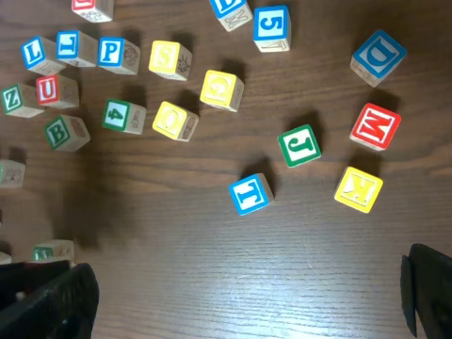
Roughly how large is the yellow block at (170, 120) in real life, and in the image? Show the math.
Physical span ≈ 3.0 cm
Opposite edges: (164, 134), (177, 105)
Span in pixels = √((177 - 164)² + (134 - 105)²) = 32 px
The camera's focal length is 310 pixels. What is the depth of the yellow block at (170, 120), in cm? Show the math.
Distance = focal length × physical span / span in pixels = 310 × 3.0 / 32 = 29.1 cm
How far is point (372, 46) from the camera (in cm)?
24.7
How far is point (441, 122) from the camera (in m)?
0.261
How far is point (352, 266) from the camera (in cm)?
28.1
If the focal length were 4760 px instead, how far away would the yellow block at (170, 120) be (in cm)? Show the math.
Distance = focal length × physical span / span in pixels = 4760 × 3.0 / 32 = 446.2 cm
